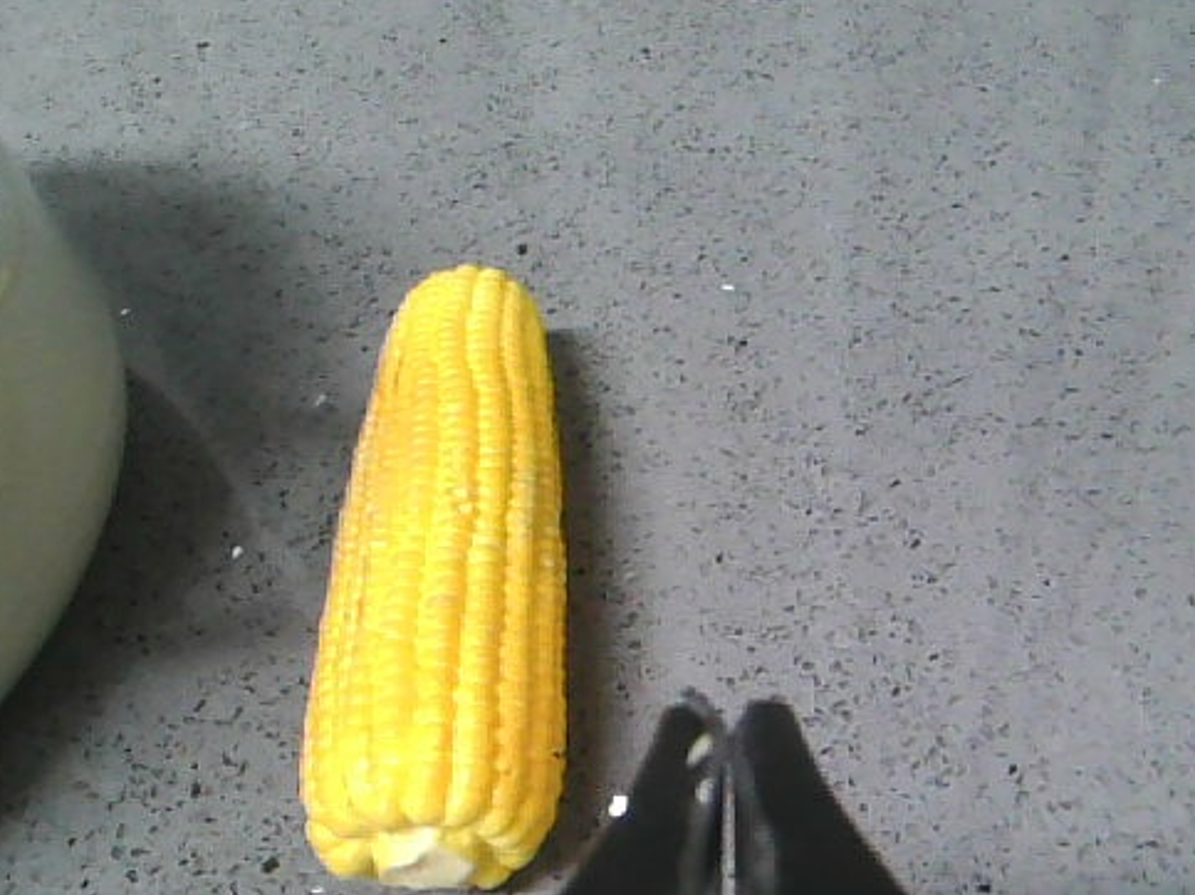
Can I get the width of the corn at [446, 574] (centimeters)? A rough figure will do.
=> About 5 centimeters across.
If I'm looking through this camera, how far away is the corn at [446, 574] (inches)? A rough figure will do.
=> I'd say 10 inches.
